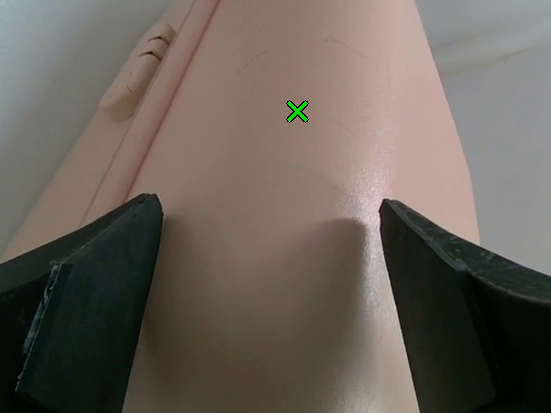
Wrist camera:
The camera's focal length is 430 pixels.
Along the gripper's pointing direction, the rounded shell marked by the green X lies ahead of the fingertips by 0.03 m.
